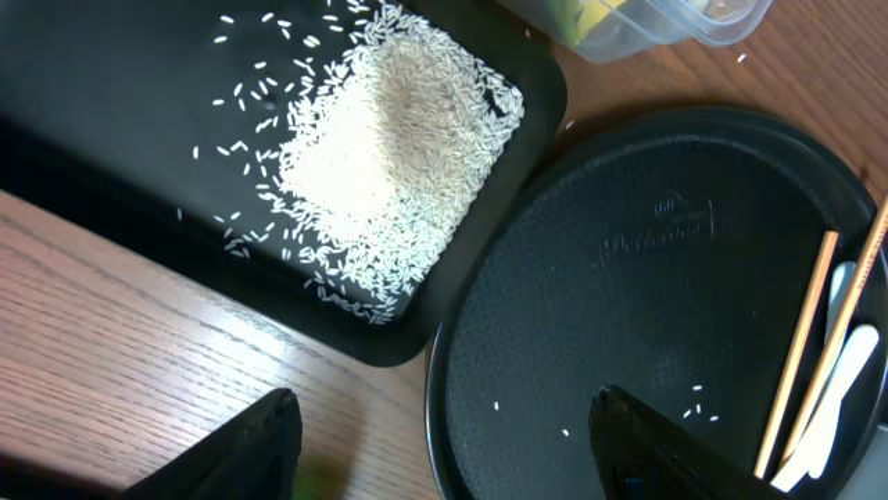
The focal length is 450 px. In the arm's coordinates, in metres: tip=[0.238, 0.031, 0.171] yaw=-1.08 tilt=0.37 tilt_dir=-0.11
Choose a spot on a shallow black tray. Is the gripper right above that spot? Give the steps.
Shallow black tray: at (106, 63)
Going straight down, the gripper lands at: (380, 261)
Offset right in the image ≈ -0.137 m
Offset up in the image ≈ 0.105 m
Image right, in the arm's axes = (cos(yaw), sin(yaw)) = (cos(-1.08), sin(-1.08)) = (0.471, -0.882)
Image up, in the arm's axes = (-sin(yaw), cos(yaw)) = (0.882, 0.471)
Move = offset right * image right + offset up * image up = -0.137 * (0.471, -0.882) + 0.105 * (0.882, 0.471) = (0.028, 0.170) m
Target = tip + move = (0.238, 0.031) + (0.028, 0.170) = (0.266, 0.201) m
Length of the move = sqrt(0.028^2 + 0.170^2) = 0.172 m
Lined up (within 0.02 m)? 0.172 >= 0.02, so no
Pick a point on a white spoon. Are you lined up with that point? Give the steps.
White spoon: at (865, 335)
Going straight down, the gripper lands at: (380, 261)
Offset right in the image ≈ 0.362 m
Offset up in the image ≈ -0.064 m
Image right, in the arm's axes = (cos(yaw), sin(yaw)) = (cos(-1.08), sin(-1.08)) = (0.471, -0.882)
Image up, in the arm's axes = (-sin(yaw), cos(yaw)) = (0.882, 0.471)
Move = offset right * image right + offset up * image up = 0.362 * (0.471, -0.882) + (-0.064) * (0.882, 0.471) = (0.114, -0.349) m
Target = tip + move = (0.238, 0.031) + (0.114, -0.349) = (0.352, -0.318) m
Length of the move = sqrt(0.114^2 + (-0.349)^2) = 0.367 m
Lined up (within 0.02 m)? 0.367 >= 0.02, so no
